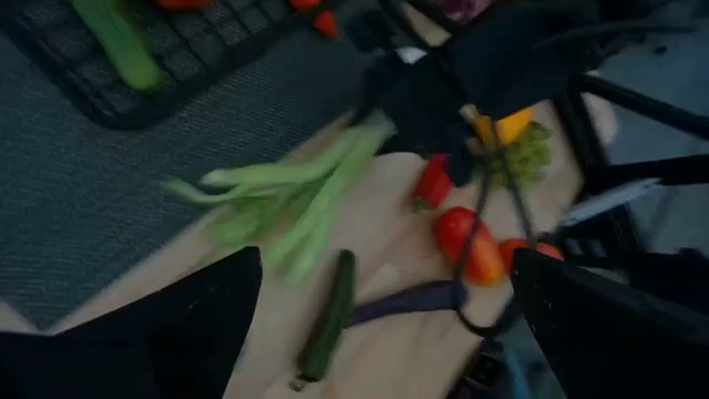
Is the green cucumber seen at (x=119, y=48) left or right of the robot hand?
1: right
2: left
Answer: 2
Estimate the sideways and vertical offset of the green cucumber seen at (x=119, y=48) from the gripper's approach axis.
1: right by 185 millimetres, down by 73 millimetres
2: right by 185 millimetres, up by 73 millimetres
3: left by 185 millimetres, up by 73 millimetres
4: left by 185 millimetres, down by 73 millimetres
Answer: 3
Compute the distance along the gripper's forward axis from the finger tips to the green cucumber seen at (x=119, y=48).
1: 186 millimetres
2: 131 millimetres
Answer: 1
